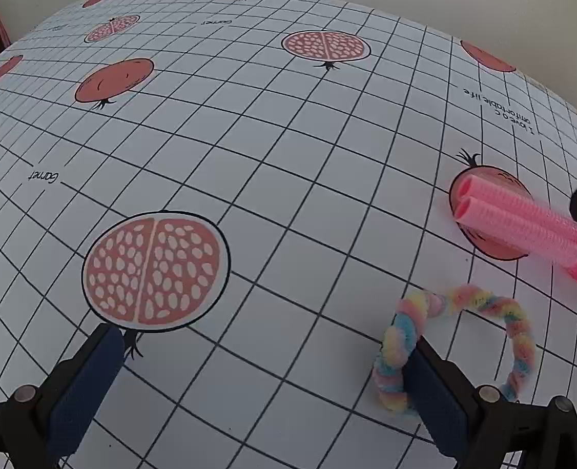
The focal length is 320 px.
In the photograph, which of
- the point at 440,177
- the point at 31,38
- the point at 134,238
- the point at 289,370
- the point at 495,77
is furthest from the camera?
the point at 31,38

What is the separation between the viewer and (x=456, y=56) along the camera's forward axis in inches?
8.98

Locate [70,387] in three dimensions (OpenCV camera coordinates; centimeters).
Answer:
(-5.7, 4.1, 6.1)

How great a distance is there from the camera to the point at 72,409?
2.34 inches

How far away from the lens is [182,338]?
4.55 inches

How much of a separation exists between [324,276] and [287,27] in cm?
23.1

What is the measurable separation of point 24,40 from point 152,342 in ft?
1.919

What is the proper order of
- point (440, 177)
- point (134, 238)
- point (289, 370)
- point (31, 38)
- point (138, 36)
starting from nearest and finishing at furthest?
point (289, 370) → point (134, 238) → point (440, 177) → point (138, 36) → point (31, 38)

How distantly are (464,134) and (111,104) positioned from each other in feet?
0.805

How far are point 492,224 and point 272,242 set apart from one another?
0.354 feet

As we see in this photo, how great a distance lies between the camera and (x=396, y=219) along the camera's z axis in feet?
0.471

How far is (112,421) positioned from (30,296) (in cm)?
7.9

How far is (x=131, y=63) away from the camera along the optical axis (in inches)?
8.55

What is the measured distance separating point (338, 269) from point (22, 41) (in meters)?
0.616

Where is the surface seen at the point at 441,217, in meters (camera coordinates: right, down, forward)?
(0.077, -0.008, 0.145)

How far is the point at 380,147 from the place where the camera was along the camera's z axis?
0.166 metres

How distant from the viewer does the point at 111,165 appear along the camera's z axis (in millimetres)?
159

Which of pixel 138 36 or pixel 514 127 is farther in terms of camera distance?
pixel 138 36

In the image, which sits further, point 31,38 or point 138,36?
point 31,38

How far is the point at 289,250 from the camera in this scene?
0.135m

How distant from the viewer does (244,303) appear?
0.406ft

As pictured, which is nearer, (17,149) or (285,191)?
(285,191)

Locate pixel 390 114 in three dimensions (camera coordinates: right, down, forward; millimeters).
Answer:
(65, -74, 180)
